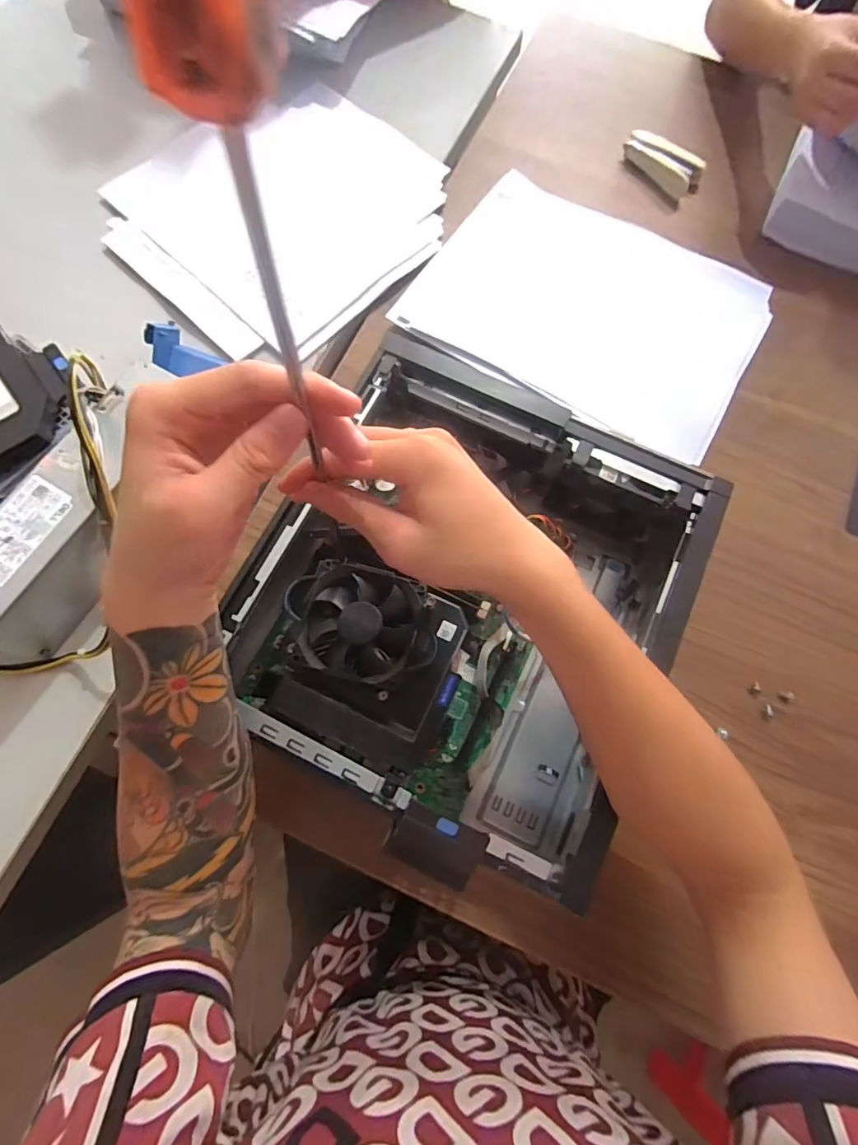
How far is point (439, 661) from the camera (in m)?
0.35
